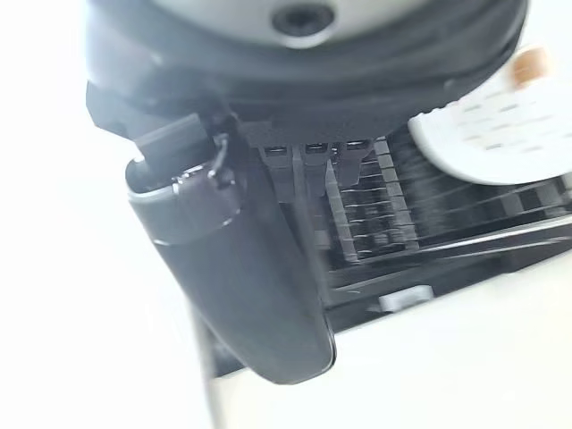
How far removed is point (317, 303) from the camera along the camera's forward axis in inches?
3.50

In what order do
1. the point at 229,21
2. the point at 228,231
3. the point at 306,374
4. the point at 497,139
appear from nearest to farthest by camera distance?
1. the point at 229,21
2. the point at 228,231
3. the point at 306,374
4. the point at 497,139

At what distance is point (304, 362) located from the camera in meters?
0.094

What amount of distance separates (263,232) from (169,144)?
29 mm

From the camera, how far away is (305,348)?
3.56 inches

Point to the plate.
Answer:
(501, 124)

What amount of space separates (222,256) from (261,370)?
5.2 cm

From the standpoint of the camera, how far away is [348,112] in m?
0.056

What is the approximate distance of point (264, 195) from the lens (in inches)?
2.65

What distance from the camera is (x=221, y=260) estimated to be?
64 millimetres

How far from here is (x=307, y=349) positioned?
91 millimetres

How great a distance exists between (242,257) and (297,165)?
0.186ft

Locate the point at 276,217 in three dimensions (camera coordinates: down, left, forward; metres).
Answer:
(-0.001, 0.002, 0.072)

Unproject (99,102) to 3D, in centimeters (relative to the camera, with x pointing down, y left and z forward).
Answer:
(-2.3, 3.5, 5.0)

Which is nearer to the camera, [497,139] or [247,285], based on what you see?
[247,285]

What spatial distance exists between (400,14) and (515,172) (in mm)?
364

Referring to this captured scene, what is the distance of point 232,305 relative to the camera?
0.236ft

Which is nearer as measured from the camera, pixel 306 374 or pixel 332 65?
pixel 332 65
